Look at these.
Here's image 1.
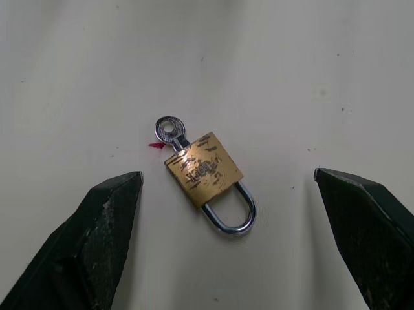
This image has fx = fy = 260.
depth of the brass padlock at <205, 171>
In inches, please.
Judging by eye, the brass padlock at <205, 171> is 3.9 in from the camera.

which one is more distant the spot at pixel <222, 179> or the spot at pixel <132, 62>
Between the spot at pixel <222, 179> and the spot at pixel <132, 62>, the one lying at greater depth is the spot at pixel <132, 62>.

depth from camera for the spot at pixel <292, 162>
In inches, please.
Judging by eye, the spot at pixel <292, 162> is 4.5 in from the camera.

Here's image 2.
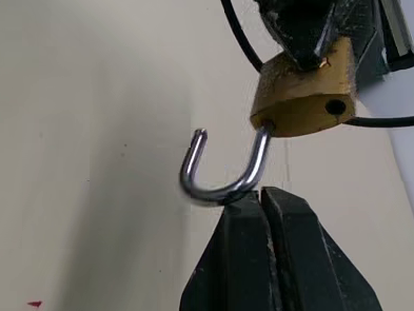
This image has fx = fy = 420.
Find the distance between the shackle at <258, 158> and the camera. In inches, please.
The camera sees the shackle at <258, 158> at a depth of 4.1 in.

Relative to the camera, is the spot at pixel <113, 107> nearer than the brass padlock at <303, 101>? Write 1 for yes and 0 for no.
0

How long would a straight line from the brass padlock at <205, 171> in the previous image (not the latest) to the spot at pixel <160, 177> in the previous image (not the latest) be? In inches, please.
A straight line from the brass padlock at <205, 171> in the previous image (not the latest) to the spot at pixel <160, 177> in the previous image (not the latest) would be 0.8 in long.

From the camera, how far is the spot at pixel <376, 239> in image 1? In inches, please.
Looking through the camera, the spot at pixel <376, 239> in image 1 is about 2.6 in away.

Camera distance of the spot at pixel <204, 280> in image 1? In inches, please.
The spot at pixel <204, 280> in image 1 sits 3.9 in from the camera.

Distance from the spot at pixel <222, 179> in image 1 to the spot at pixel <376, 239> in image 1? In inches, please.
The spot at pixel <376, 239> in image 1 and the spot at pixel <222, 179> in image 1 are 2.0 in apart.

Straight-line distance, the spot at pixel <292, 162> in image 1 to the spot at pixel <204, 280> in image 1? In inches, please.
The 3D distance between the spot at pixel <292, 162> in image 1 and the spot at pixel <204, 280> in image 1 comes to 2.4 in.

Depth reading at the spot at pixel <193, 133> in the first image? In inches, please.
The estimated depth of the spot at pixel <193, 133> in the first image from the camera is 4.5 in.

